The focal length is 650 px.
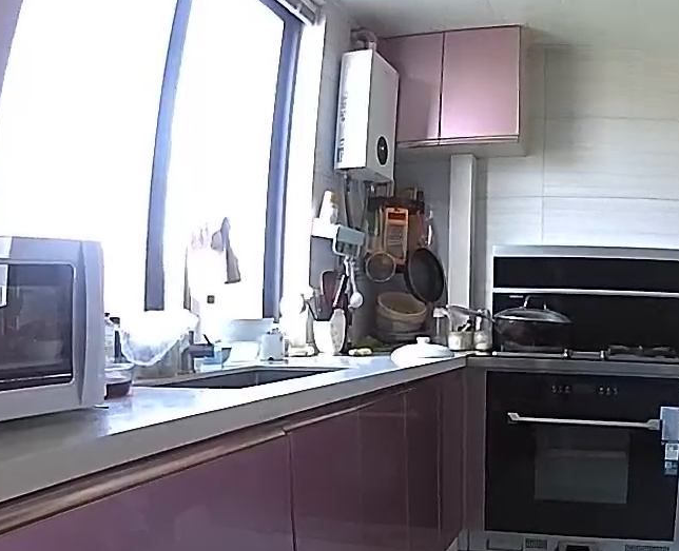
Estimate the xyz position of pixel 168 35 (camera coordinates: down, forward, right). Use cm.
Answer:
(-77.2, 192.7, -57.4)

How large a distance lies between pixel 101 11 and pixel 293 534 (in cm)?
143.9

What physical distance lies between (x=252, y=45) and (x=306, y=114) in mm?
372

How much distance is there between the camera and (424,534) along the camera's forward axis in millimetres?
2011

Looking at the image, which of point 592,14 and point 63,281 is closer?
point 63,281

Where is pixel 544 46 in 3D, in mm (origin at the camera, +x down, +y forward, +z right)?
(-1180, 3006, 936)

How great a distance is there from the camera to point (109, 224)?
173.2 centimetres

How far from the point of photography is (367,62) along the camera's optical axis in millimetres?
2711

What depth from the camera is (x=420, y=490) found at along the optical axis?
1.992 m

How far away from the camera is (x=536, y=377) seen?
235.4 cm

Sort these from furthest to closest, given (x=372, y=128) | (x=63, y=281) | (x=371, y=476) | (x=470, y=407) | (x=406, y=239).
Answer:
(x=406, y=239), (x=372, y=128), (x=470, y=407), (x=371, y=476), (x=63, y=281)

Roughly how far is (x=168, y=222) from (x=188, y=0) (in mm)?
731

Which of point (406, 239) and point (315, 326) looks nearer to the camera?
point (315, 326)

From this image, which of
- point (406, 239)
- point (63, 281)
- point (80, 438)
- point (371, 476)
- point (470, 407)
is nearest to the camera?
point (80, 438)

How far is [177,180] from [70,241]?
1.177 m

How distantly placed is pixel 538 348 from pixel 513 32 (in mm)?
1473

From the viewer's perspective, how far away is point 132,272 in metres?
1.824

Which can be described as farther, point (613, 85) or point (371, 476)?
point (613, 85)

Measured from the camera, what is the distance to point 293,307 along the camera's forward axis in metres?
2.533

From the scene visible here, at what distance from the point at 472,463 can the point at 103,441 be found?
193.0 centimetres

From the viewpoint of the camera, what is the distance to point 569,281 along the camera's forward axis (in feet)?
9.081

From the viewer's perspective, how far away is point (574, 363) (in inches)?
89.78

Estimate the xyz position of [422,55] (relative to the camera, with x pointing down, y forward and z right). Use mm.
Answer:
(-1057, 2970, 335)
